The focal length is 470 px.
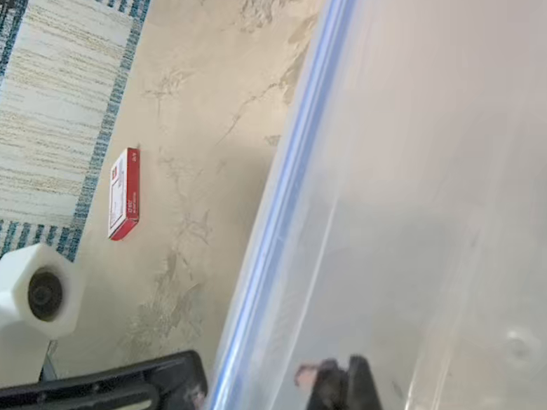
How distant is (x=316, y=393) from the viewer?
0.090 meters

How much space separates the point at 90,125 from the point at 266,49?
0.369 m

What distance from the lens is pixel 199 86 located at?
0.414m

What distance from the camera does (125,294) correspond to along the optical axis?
447 millimetres

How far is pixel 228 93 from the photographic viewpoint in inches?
14.68

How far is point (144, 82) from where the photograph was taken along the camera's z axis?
511 mm

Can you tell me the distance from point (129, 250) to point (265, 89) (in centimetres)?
20.7

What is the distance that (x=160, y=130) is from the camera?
0.461 m

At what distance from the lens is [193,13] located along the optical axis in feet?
1.473

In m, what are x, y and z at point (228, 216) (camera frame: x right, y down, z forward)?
(-0.029, 0.005, 0.342)

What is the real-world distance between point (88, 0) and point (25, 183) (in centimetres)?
21.8

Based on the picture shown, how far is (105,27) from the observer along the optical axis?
2.008 ft

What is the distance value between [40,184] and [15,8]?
0.194 metres

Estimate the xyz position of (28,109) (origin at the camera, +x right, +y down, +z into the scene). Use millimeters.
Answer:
(-282, -110, 595)

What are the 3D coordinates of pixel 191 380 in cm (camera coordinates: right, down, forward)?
(-2.6, 5.3, 17.6)

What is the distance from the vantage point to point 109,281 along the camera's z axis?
0.477 m
